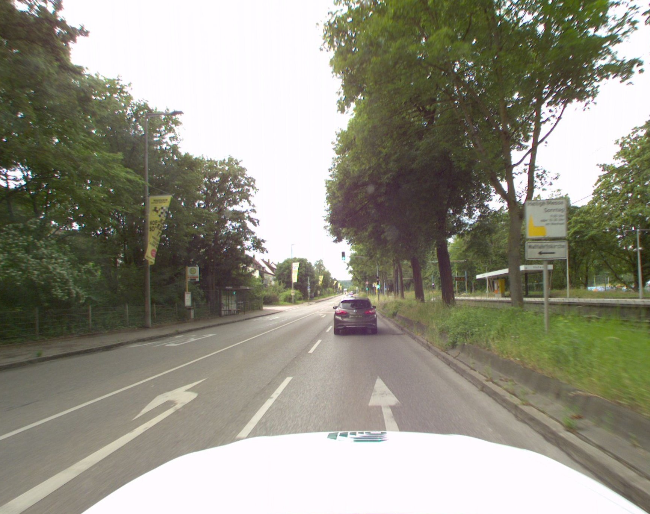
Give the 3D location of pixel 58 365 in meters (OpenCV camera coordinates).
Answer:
(-6.72, 2.74, 9.57)

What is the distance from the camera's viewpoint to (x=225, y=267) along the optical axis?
98.5 ft

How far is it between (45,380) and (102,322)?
10.0 metres

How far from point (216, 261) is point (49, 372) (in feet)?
73.9

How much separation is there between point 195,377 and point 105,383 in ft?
5.31

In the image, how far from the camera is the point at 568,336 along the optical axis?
14.5 feet

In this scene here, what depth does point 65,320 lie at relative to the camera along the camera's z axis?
14.5 metres

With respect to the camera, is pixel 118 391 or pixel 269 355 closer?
pixel 118 391

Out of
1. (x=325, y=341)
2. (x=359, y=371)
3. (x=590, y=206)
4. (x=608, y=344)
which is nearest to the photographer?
(x=608, y=344)

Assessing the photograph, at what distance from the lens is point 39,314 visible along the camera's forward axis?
1352 centimetres

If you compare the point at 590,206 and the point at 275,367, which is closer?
the point at 275,367

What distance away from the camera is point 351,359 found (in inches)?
333

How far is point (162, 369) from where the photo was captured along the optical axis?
26.4 ft

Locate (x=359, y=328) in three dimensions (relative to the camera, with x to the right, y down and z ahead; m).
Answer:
(1.35, 2.75, 13.82)

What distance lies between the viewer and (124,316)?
18.7 metres

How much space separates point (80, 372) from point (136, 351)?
370 centimetres

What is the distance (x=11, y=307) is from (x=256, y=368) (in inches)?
421

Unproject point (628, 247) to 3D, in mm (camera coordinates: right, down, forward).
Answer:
(21847, -717, 24791)

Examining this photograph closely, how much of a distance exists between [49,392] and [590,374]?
8.17m

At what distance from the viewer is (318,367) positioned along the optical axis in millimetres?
7780

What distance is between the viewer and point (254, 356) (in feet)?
30.5

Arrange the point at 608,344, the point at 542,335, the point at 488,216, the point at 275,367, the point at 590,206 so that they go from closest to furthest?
the point at 608,344
the point at 542,335
the point at 275,367
the point at 488,216
the point at 590,206
